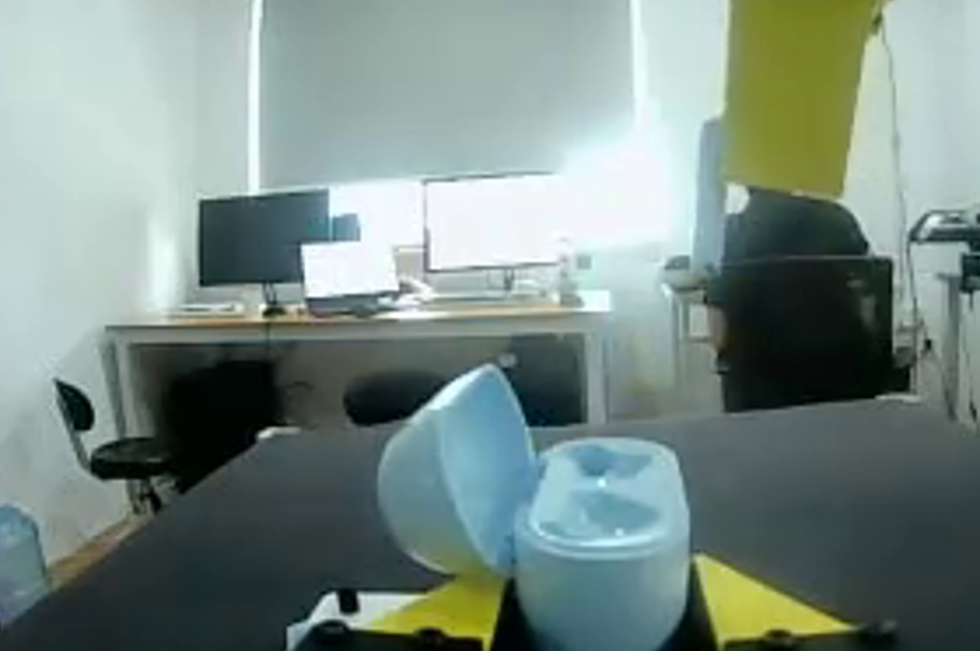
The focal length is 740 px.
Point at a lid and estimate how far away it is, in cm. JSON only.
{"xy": [463, 460], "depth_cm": 10.7}
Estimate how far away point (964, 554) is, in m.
0.363
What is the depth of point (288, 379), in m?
2.584
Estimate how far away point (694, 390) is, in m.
2.629
